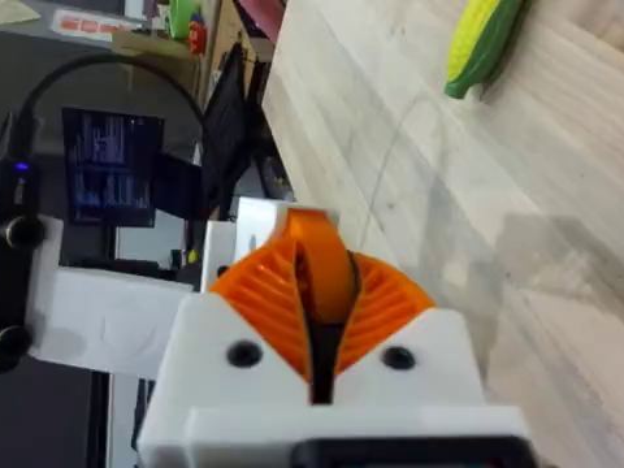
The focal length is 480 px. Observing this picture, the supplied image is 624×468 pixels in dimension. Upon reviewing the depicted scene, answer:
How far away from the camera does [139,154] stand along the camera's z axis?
6.599ft

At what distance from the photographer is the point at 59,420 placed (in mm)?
1925

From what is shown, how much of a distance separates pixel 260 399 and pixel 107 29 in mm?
3875

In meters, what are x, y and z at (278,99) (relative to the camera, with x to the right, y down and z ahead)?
(-0.054, -0.222, 0.779)

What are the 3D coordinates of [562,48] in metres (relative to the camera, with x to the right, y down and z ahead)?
(0.148, -0.110, 0.282)

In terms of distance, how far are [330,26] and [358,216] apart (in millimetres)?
263

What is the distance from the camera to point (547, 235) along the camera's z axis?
0.28 metres

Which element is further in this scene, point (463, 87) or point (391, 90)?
point (391, 90)

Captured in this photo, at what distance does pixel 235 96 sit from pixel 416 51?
654 mm

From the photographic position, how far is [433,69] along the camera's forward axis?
396 millimetres

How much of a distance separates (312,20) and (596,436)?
1.940ft

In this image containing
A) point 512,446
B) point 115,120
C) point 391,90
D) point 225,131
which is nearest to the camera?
point 512,446

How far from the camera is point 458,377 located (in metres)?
0.12

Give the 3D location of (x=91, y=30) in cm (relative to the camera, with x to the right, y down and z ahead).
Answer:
(-154.8, -143.2, 330.8)

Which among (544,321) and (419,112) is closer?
(544,321)

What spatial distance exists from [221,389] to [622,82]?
25.2 centimetres

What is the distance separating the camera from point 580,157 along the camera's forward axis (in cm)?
26.8

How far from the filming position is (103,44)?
3273mm

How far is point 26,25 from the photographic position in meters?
3.06

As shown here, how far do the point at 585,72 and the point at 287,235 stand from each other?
7.93 inches

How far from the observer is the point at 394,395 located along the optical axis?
0.385ft

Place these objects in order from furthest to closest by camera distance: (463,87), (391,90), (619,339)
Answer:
1. (391,90)
2. (463,87)
3. (619,339)

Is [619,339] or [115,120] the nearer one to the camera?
[619,339]
